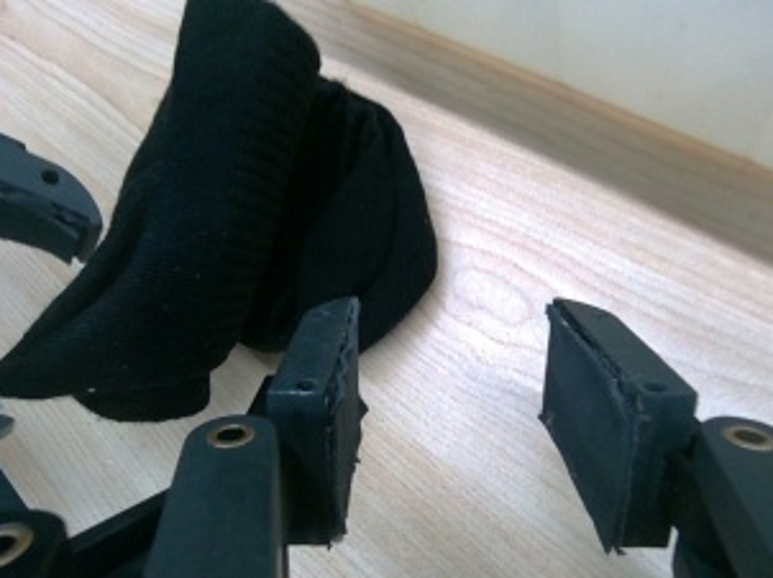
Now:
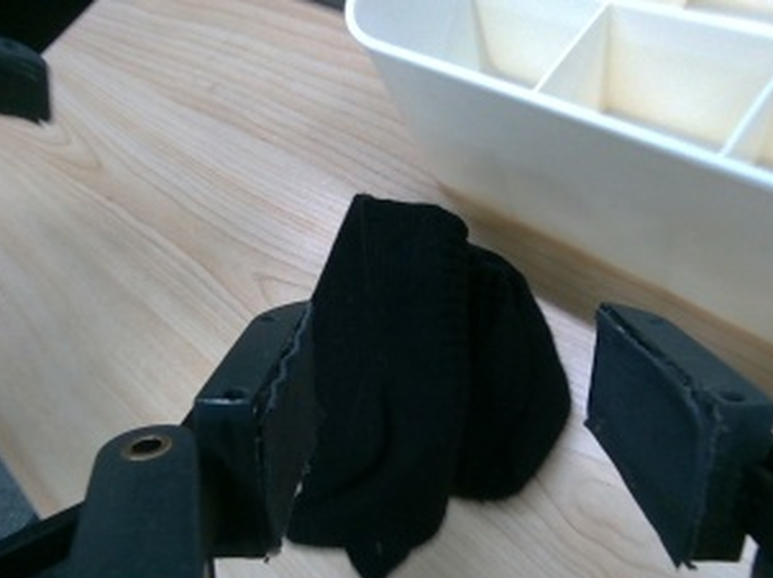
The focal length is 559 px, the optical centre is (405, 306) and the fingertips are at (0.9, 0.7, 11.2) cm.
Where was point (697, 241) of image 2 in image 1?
out of view
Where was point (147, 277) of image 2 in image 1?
[44, 109]
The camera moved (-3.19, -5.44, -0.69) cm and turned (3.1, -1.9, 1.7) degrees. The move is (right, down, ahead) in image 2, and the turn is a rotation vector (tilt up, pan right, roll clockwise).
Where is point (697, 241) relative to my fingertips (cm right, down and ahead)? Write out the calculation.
Same point in image 1: out of view, so can't triangulate
Depth ~ 13.8 cm
Right of the camera = (x - centre x) * depth / focal length = (697 - 405) * 13.8 / 559 = 7.2 cm
Down from the camera = (y - centre y) * depth / focal length = (241 - 306) * 13.8 / 559 = -1.6 cm
From the fingertips = (right, down, depth) - fingertips = (7.2, -1.6, 13.8) - (0.9, 0.7, 11.2) = (6.3, -2.3, 2.6) cm
Is that point where the fingertips would close? no
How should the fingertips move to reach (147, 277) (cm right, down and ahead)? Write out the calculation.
Same point in image 1: (44, 109)
Lens distortion: small
Corrected for the turn = (44, 109) rotated by (-3.1, 1.9, -1.7) degrees = (70, 156)
Disparity in y = 156 - 277 = -121 px
Pixels from centre = 156 - 306 = -150 px
Depth = (focal length * move down - pixels from centre * move ahead) / disparity = (559 * (-5.44) - (-150) * (-0.69)) / (-121) = (-3040.96 - 103.5) / (-121) = -3144.46 / (-121) = 26.0 cm
Right of the camera = (x - centre x) * depth / focal length = (147 - 405) * 26.0 / 559 = -12.0 cm
Down from the camera = (y - centre y) * depth / focal length = (277 - 306) * 26.0 / 559 = -1.3 cm
From the fingertips = (right, down, depth) - fingertips = (-12.0, -1.3, 26.0) - (0.9, 0.7, 11.2) = (-12.9, -2.0, 14.8) cm
Is that point where the fingertips would close? no
